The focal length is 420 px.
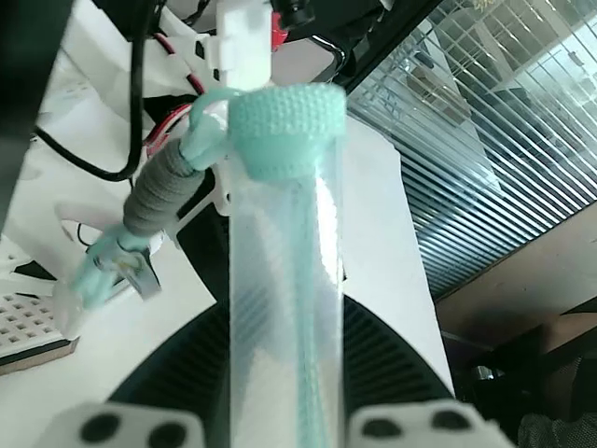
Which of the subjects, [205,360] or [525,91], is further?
[525,91]

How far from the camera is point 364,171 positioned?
0.721m

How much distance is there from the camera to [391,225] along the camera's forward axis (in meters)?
0.695

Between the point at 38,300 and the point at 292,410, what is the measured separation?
0.289 m

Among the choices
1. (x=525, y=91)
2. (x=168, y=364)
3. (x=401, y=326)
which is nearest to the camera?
(x=168, y=364)

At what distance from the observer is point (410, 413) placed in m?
0.080

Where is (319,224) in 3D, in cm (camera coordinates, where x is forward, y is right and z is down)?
(9.8, 0.3, 0.0)

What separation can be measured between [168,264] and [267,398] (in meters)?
0.338

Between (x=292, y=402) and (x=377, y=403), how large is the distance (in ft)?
0.072

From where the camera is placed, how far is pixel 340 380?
0.097 metres

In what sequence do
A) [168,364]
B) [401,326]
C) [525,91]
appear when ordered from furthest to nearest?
1. [525,91]
2. [401,326]
3. [168,364]

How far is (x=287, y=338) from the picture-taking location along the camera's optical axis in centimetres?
9.9

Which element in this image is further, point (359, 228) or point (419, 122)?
point (419, 122)

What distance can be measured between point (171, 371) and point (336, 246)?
0.046 m

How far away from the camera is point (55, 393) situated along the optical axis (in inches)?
12.12

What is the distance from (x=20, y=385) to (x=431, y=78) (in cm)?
86.7

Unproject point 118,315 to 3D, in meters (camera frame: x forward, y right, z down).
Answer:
(0.362, -0.163, 0.078)

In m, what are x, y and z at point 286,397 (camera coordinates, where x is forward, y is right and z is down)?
(0.098, -0.005, 0.040)

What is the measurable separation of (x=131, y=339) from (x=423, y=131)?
0.827 m

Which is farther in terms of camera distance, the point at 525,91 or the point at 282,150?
the point at 525,91

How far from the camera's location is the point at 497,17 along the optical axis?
802mm

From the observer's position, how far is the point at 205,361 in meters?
0.094

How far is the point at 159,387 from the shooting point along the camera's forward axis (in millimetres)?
86
